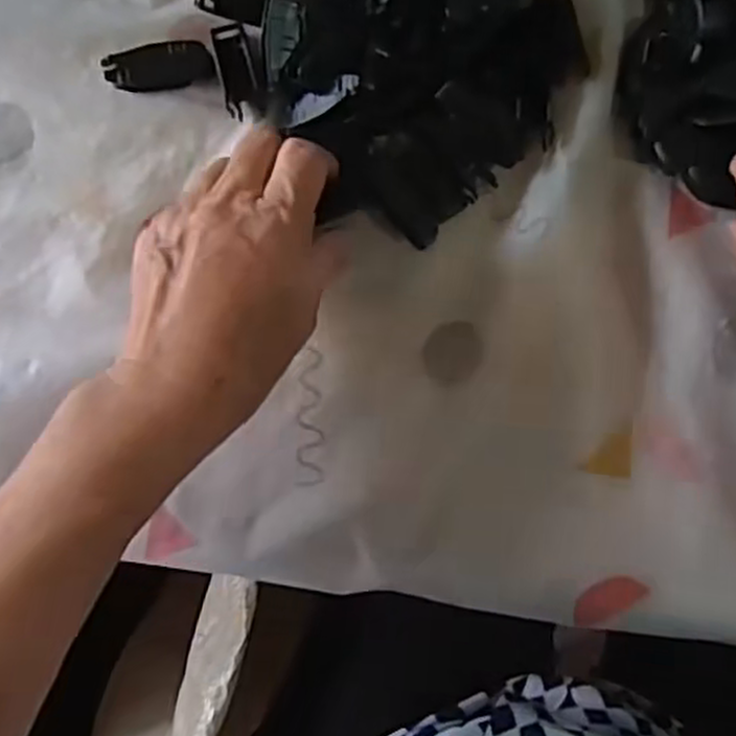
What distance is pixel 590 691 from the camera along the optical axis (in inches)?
17.74

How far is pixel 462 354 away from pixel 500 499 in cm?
6.9

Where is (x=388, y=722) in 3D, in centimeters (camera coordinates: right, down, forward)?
(1.3, 18.9, 44.0)

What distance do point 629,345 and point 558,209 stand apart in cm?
7.4

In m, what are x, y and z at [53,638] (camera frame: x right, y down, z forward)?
(-0.113, 0.097, 0.313)

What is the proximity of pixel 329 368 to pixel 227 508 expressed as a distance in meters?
0.08

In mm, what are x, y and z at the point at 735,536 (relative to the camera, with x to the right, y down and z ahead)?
(169, 78, 348)

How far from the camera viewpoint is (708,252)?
1.189 feet

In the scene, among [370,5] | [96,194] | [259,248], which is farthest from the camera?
[96,194]

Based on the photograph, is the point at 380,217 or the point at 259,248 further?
the point at 380,217

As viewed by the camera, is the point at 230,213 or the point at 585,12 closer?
the point at 230,213

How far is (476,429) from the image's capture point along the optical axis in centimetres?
36.5

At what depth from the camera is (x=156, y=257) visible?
0.32 m

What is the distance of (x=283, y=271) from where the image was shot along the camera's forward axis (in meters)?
0.32

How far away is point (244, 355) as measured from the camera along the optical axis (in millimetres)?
311

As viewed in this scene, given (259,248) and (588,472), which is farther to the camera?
(588,472)

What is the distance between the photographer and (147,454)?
0.996ft

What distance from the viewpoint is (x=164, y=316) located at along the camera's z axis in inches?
12.46

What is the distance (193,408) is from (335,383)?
0.279ft

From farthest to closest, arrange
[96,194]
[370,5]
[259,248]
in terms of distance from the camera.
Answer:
[96,194], [370,5], [259,248]

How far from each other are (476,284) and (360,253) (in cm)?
6.0

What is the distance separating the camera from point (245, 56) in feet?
1.24

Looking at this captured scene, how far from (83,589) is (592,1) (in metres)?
0.34
